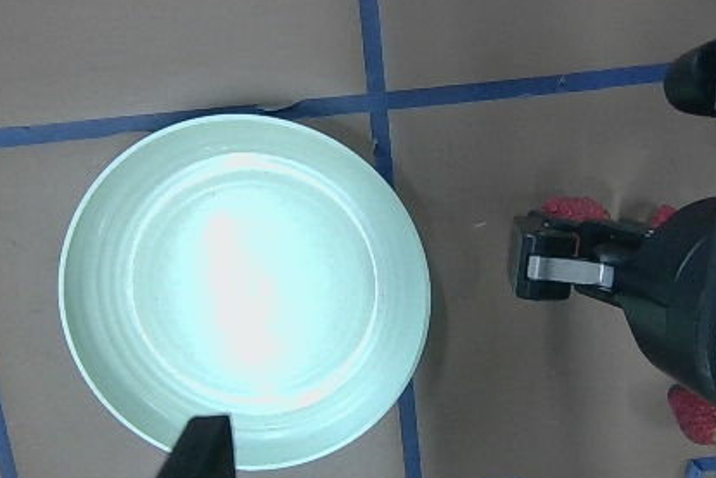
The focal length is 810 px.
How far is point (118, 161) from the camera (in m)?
0.418
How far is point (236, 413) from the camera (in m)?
0.466
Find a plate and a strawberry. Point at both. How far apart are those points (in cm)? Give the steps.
Plate: at (242, 276), depth ≈ 45.1 cm
Strawberry: at (697, 418), depth ≈ 46.3 cm
Difference in the image plane ≈ 27.1 cm
Depth difference = 46.3 - 45.1 = 1.2 cm
Straight-line distance = sqrt(difference in the image plane^2 + depth difference^2) = sqrt(27.1^2 + 1.2^2) = 27.1 cm
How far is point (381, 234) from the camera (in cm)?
44.0
